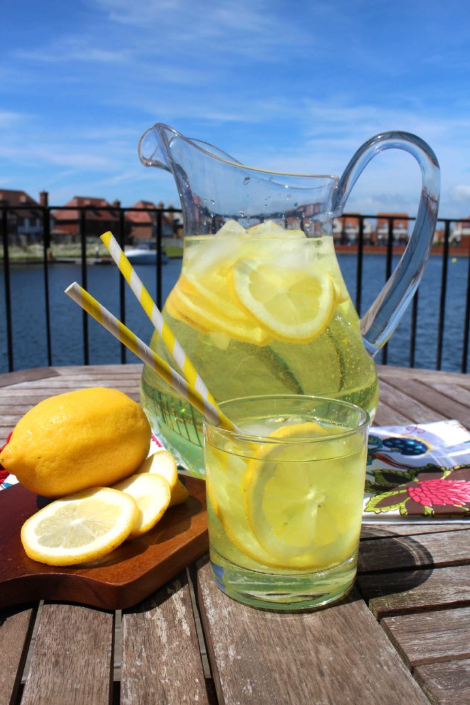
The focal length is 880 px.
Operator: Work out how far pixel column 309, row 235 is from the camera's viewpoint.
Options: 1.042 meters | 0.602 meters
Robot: 0.602 meters
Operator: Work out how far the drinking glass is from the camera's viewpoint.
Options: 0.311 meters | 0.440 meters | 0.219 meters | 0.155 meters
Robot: 0.440 meters
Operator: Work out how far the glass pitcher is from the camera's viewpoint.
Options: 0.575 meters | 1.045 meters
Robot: 0.575 meters
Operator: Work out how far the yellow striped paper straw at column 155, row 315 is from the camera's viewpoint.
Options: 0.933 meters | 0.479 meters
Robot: 0.479 meters
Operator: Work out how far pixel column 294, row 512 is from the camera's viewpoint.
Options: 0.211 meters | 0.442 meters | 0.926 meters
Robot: 0.442 meters
